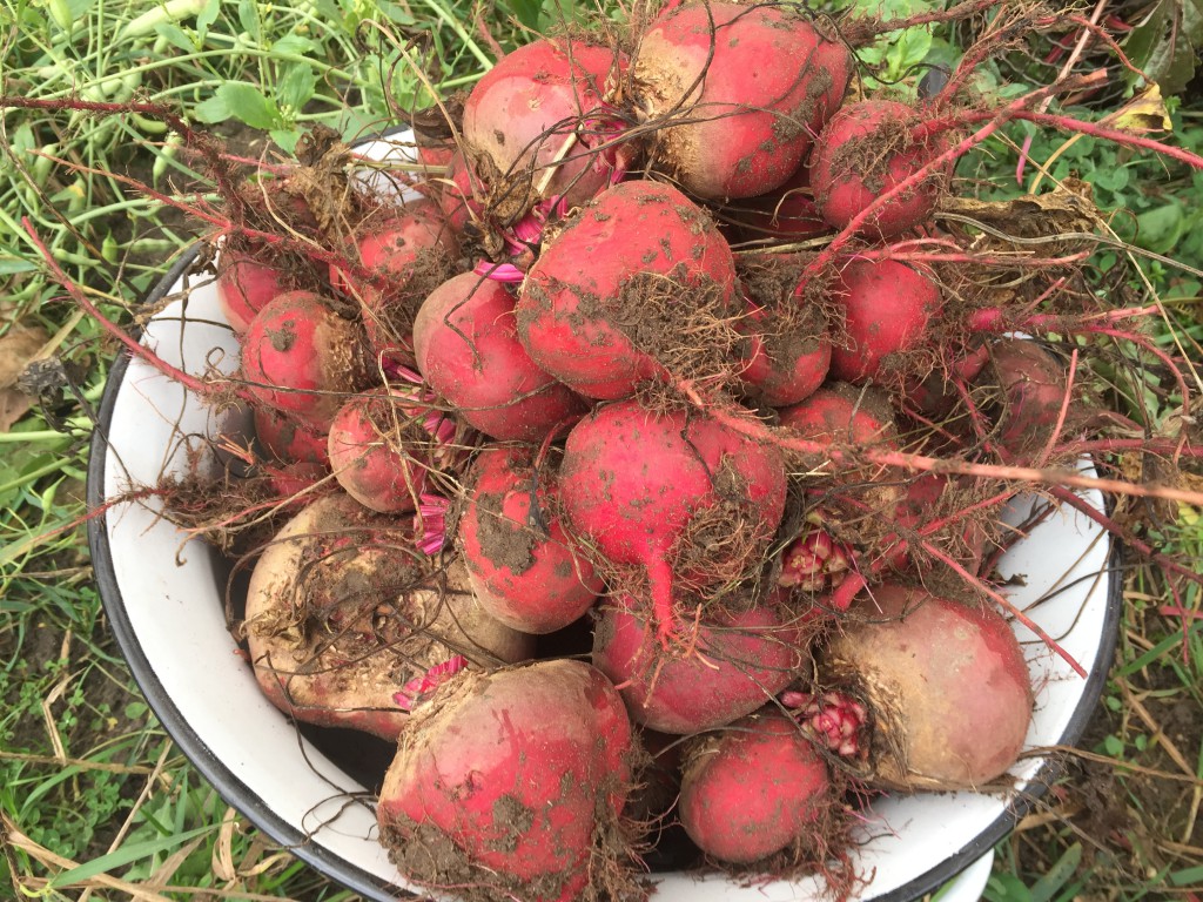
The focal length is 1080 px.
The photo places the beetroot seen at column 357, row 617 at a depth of 43.3 centimetres.
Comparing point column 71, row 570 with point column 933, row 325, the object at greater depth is point column 71, row 570.
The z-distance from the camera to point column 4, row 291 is 62.8 centimetres.
